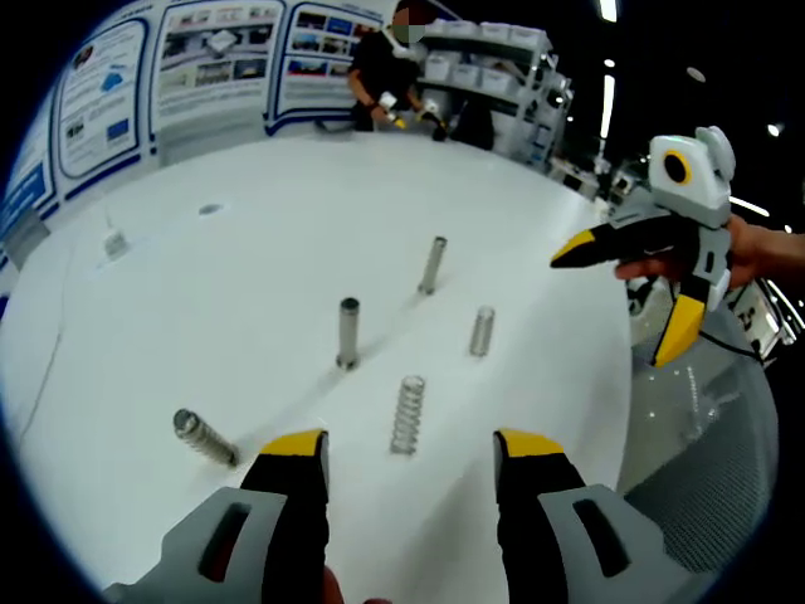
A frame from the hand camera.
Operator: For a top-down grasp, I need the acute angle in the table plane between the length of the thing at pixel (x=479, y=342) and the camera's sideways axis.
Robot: 70 degrees
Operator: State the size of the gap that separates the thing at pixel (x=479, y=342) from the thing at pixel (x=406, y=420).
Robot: 5.2 cm
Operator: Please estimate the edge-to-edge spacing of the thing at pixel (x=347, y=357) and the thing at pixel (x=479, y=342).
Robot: 9.1 cm
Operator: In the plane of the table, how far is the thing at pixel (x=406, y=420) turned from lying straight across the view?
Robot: 81 degrees
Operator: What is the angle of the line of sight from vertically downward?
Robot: 48 degrees
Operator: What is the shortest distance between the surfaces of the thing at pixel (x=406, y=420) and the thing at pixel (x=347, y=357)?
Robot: 3.4 cm
